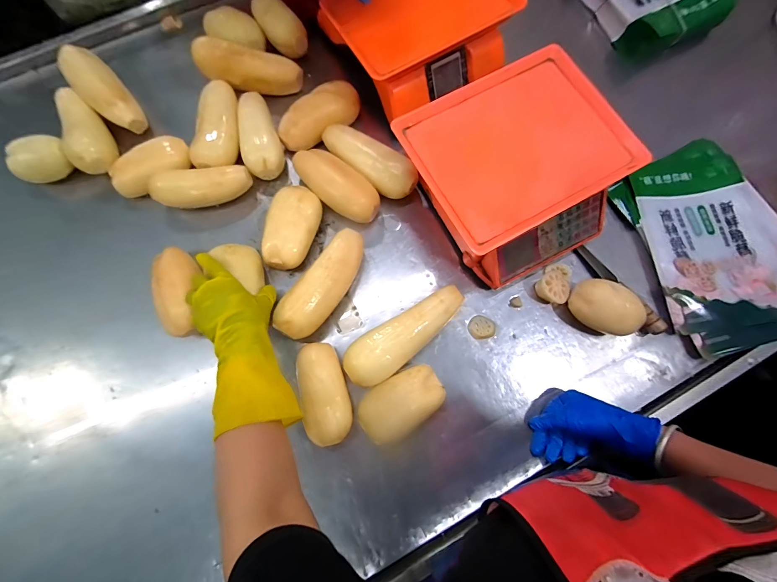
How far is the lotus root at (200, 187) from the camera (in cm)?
55.7
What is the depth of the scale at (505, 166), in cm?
51.2
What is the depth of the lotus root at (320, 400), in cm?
48.2
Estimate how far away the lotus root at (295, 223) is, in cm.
53.8
